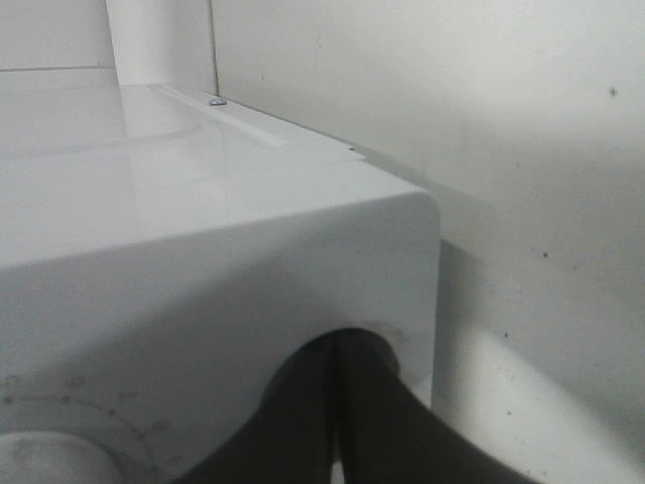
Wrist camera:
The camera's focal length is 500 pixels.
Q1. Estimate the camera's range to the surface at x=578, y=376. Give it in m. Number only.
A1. 0.110

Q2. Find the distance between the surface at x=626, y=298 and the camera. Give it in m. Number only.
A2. 0.099

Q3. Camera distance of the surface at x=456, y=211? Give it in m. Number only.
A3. 0.141

